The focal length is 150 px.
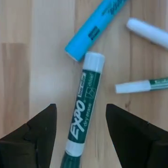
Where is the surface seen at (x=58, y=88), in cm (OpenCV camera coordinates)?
(-2.5, 0.5, 14.7)

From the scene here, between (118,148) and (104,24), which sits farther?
(104,24)

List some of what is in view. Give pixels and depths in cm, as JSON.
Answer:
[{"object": "green marker", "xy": [79, 116], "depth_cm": 13.1}, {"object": "light blue marker", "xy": [94, 28], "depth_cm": 13.4}]

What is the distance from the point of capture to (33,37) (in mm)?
148

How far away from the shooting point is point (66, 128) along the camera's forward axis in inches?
5.77

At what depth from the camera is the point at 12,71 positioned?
14.7cm

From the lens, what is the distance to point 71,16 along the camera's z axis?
5.87 inches

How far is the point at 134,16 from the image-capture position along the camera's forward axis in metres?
0.150

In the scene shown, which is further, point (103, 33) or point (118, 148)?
point (103, 33)

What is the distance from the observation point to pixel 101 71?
135 mm

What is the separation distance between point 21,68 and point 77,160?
0.102 meters

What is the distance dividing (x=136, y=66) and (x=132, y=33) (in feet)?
0.106

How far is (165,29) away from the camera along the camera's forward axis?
0.493 feet

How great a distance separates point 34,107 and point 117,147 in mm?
90

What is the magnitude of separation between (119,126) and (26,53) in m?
0.112

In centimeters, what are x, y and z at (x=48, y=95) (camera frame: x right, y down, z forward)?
(-3.5, 1.2, 14.7)

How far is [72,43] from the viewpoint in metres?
0.134
